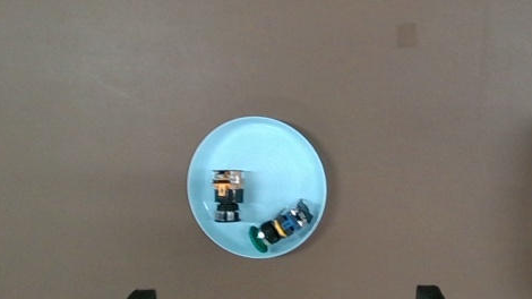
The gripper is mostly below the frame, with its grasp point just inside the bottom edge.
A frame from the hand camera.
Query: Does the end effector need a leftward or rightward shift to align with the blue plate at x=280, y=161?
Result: left
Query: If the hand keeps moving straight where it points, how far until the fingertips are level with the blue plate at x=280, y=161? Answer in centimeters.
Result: 41.1 cm
